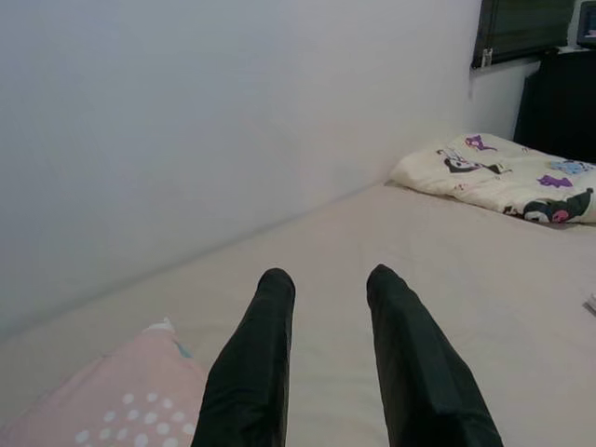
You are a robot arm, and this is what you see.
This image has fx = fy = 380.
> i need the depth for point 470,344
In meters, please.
I'd estimate 0.667 m.
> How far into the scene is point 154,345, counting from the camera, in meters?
Around 0.536 m.
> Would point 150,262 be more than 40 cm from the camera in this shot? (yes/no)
yes
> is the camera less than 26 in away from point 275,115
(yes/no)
no
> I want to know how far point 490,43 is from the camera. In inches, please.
Roughly 58.3 in.
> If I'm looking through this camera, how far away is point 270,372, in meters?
Depth: 0.070 m.
